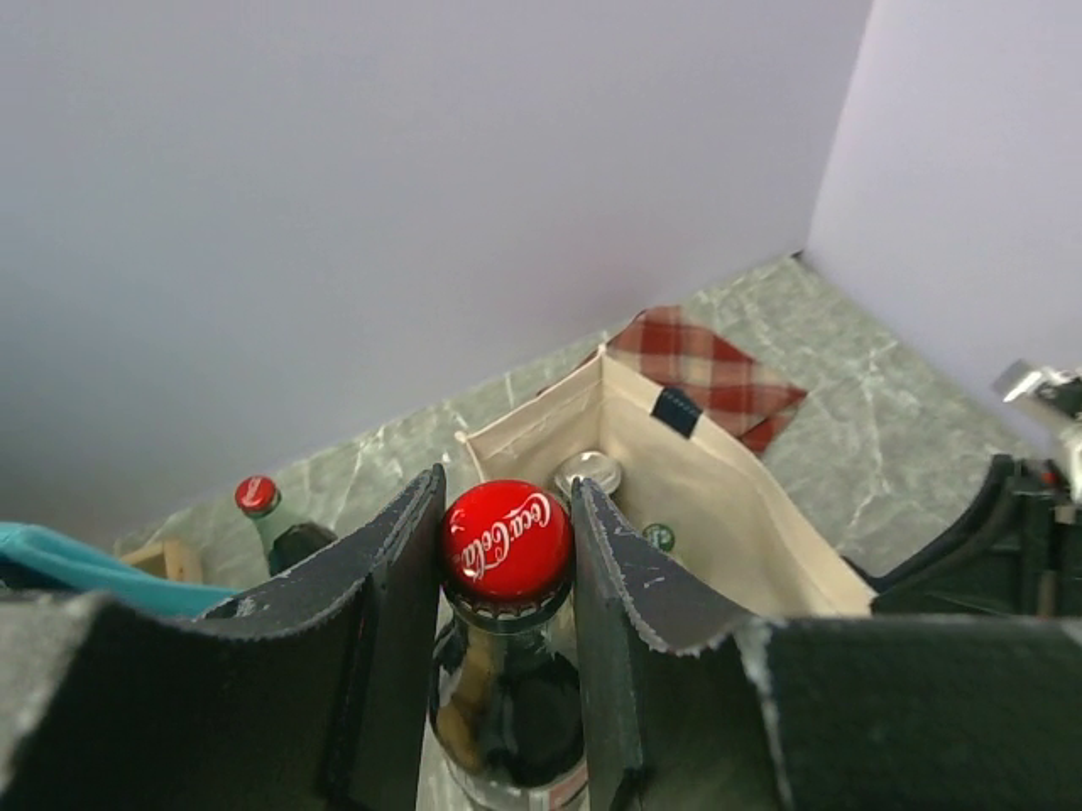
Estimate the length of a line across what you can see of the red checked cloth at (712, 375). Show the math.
Actual span ≈ 23.5 cm
Endpoints: (631, 321), (787, 426)
Span in pixels = √((787 - 631)² + (426 - 321)²) = 188 px
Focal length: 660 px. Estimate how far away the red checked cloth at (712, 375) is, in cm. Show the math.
Depth = focal length · actual span / span in pixels = 660 · 23.5 / 188 = 82.5 cm
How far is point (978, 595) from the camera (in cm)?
38.8
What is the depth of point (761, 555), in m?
0.522
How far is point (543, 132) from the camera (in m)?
0.678
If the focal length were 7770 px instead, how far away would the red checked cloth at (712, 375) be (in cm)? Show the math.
Depth = focal length · actual span / span in pixels = 7770 · 23.5 / 188 = 971.2 cm
